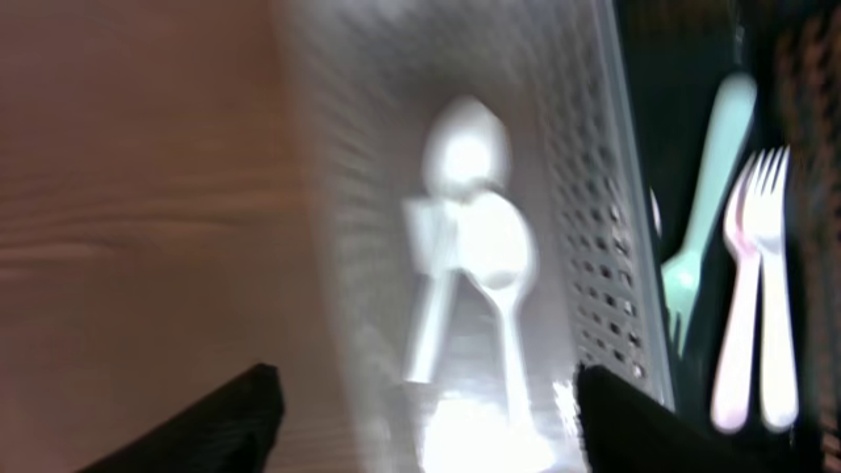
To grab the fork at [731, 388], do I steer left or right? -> right
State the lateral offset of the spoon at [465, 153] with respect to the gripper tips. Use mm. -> right 27 mm
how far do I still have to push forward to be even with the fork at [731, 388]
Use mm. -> 122 mm
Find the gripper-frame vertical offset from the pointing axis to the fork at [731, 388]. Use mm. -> down 125 mm
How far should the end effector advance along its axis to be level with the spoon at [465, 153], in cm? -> 19.5 cm
